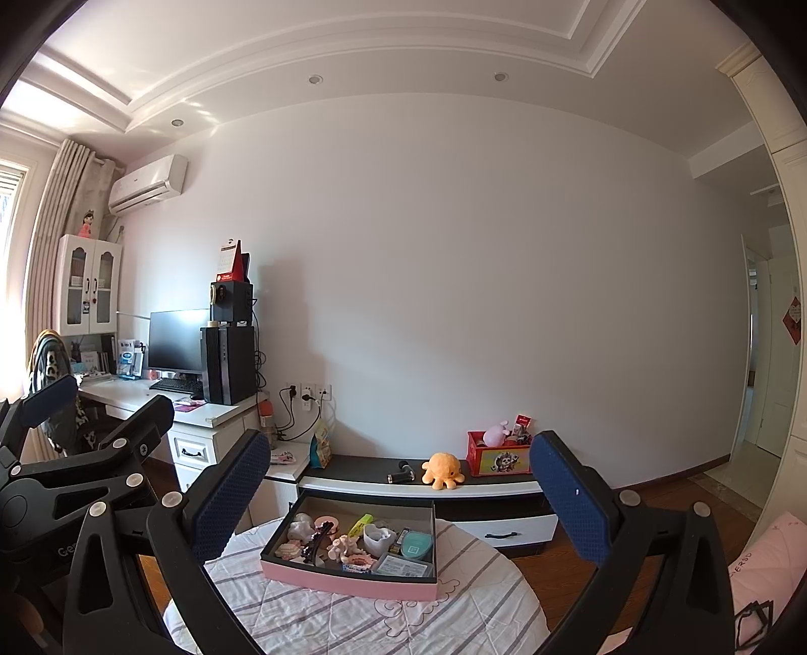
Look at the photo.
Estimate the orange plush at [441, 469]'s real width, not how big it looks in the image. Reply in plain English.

My estimate is 0.16 metres.

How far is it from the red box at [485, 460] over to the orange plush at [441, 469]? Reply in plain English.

Around 0.24 metres.

